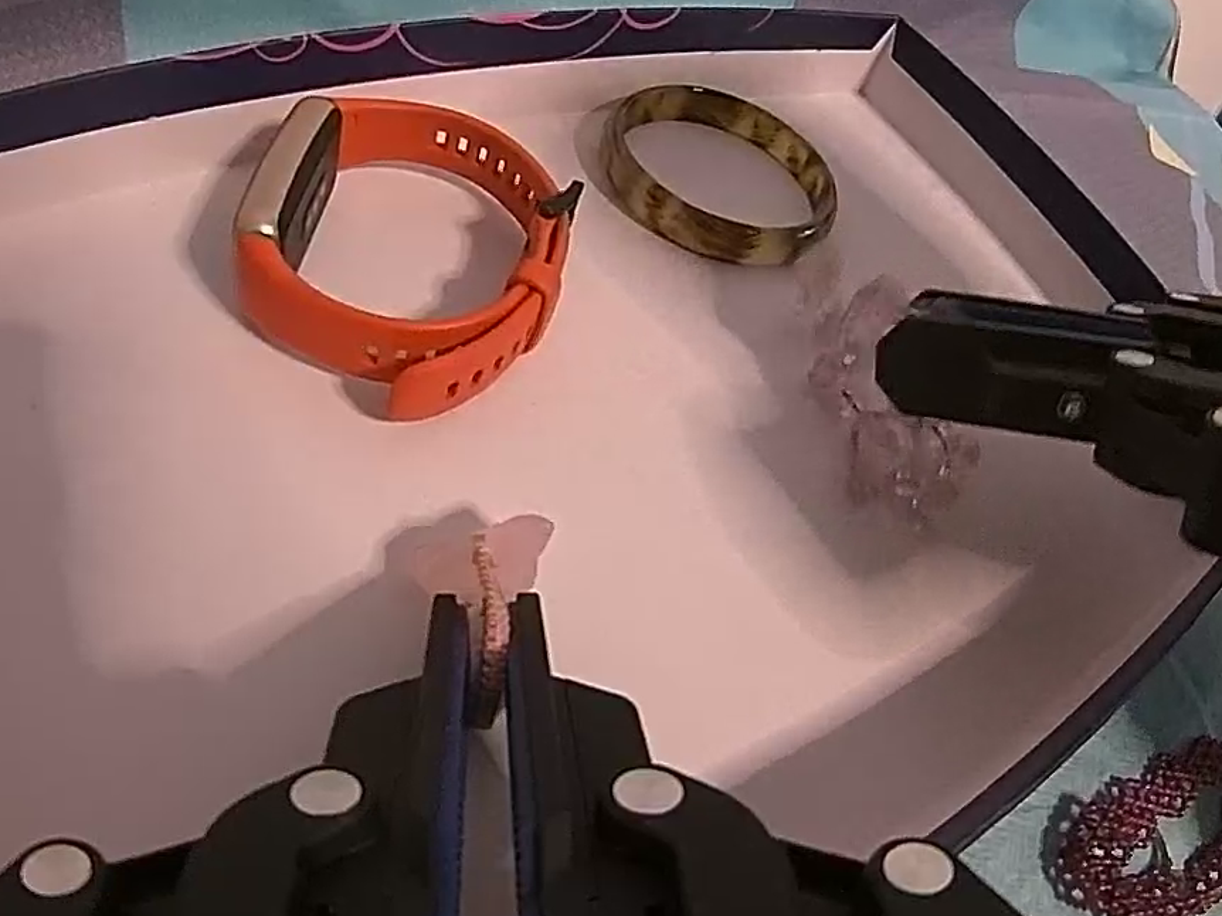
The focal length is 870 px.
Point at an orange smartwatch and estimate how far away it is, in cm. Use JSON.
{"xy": [433, 365], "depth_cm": 14.2}
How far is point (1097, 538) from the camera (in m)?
0.164
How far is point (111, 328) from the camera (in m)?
0.155
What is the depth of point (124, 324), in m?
0.156
